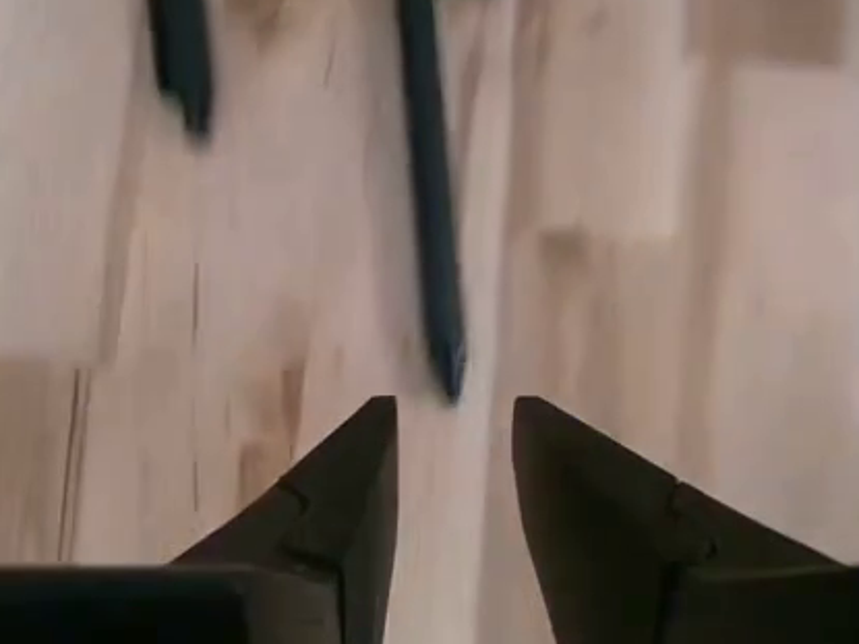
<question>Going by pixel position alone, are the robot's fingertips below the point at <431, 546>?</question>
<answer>no</answer>
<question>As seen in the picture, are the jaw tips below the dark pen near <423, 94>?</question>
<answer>yes</answer>
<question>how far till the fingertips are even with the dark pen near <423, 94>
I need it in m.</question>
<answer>around 0.07 m</answer>
